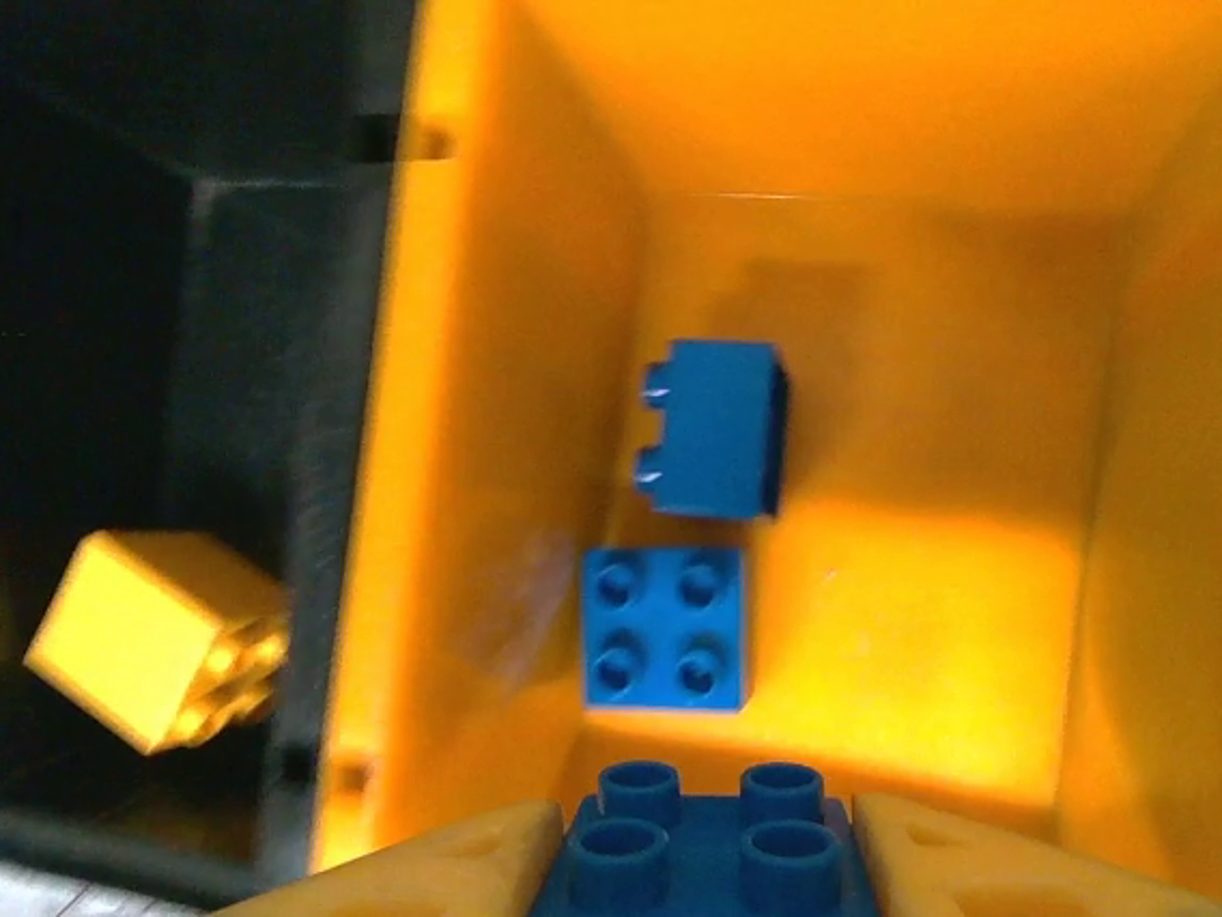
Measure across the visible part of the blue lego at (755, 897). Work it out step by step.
Physical span ≈ 3.0 cm
Endpoints: (538, 897), (876, 897)
Apparent span = 876 - 538 = 338 px
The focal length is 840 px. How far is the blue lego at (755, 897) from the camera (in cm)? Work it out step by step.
Depth = focal length * physical span / apparent span = 840 * 3.0 / 338 = 7.5 cm
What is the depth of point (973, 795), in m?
0.17
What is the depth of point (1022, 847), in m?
0.08
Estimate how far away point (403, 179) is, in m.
0.12
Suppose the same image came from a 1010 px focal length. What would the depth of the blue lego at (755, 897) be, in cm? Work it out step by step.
Depth = focal length * physical span / apparent span = 1010 * 3.0 / 338 = 9.0 cm
